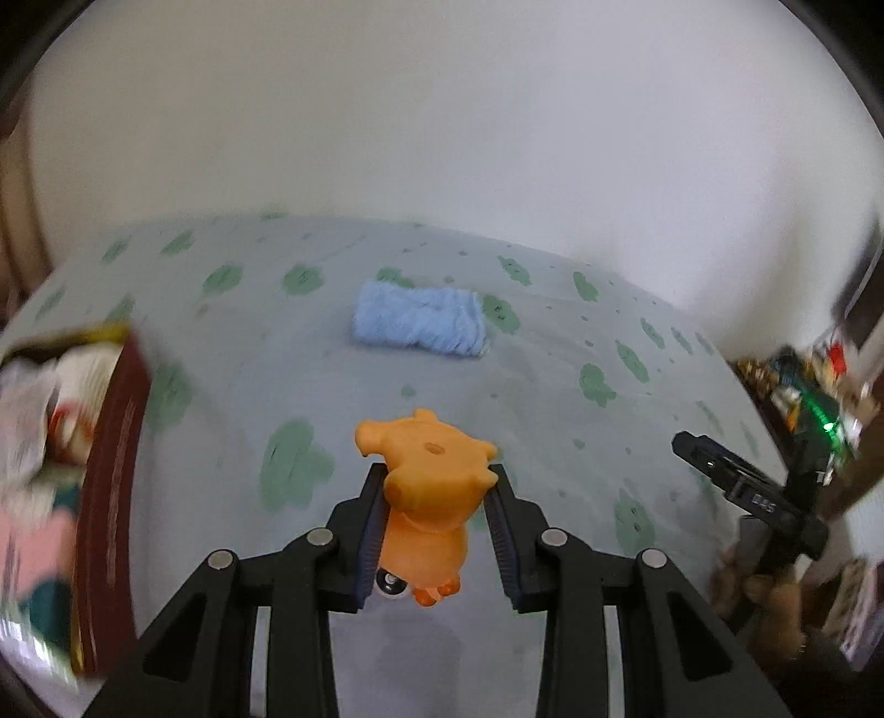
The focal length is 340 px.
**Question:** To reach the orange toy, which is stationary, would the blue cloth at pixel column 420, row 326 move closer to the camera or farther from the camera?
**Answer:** closer

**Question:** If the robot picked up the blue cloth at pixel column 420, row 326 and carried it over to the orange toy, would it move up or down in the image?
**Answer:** down

